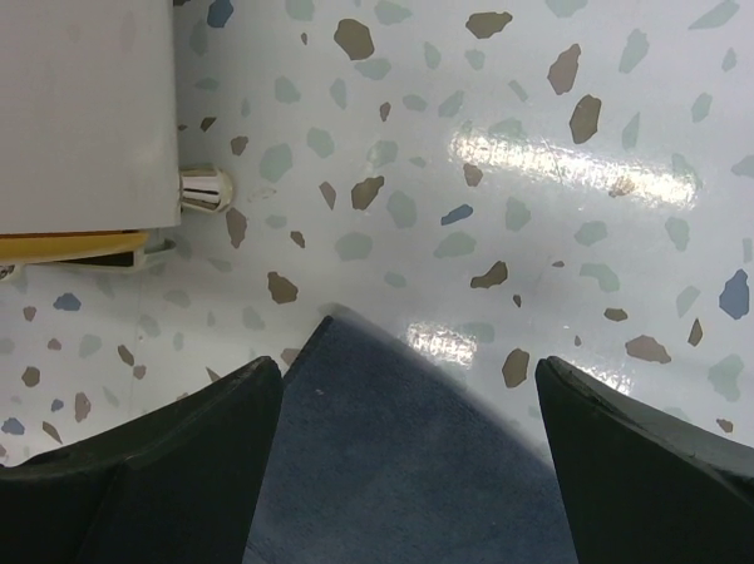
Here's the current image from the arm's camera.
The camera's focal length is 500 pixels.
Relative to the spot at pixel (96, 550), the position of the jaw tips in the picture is higher.
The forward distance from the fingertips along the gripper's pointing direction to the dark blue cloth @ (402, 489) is 1.1 centimetres.
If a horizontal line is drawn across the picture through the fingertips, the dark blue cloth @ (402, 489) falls below it.
